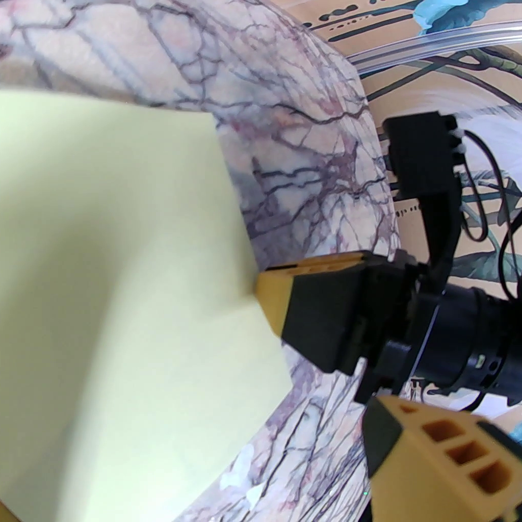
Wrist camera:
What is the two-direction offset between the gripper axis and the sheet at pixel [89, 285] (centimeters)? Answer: left 4.9; up 1.3
